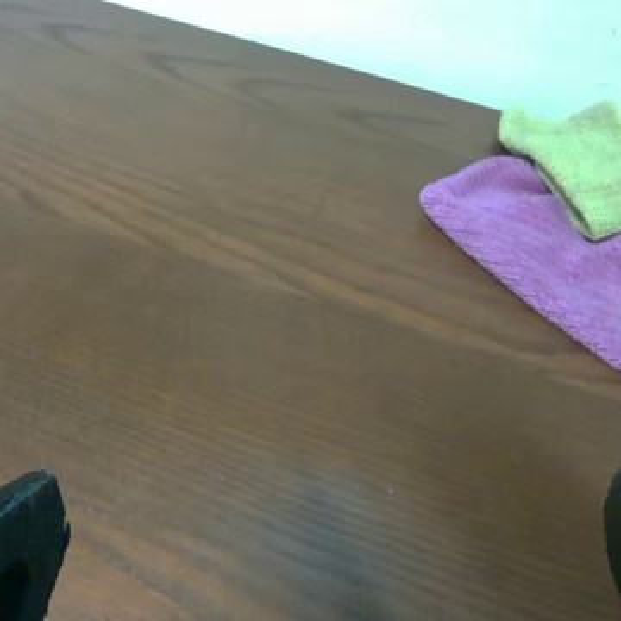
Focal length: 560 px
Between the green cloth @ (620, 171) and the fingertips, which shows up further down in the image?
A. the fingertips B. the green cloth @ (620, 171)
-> A
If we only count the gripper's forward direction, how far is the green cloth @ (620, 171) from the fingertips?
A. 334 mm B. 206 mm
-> A
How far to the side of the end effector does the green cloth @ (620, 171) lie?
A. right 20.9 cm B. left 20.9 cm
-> A
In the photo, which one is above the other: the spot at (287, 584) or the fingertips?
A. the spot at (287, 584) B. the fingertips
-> B
